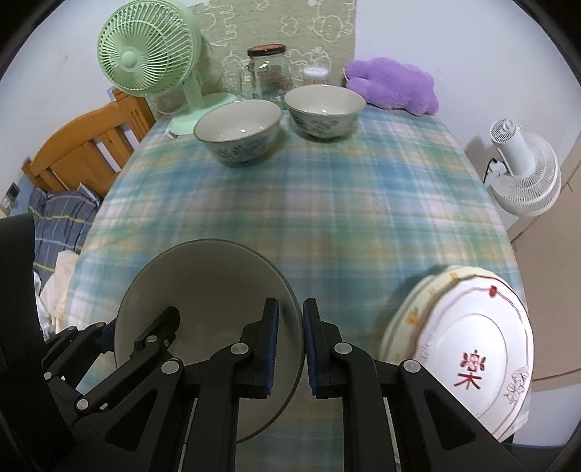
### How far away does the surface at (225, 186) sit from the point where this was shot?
28.9 centimetres

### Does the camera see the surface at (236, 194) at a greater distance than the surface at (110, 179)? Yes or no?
No

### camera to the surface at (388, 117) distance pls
36.5 centimetres

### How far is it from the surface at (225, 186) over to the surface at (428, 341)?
29.1 centimetres

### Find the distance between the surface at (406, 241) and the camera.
23.2 centimetres

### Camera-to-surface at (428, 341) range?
13.8 centimetres

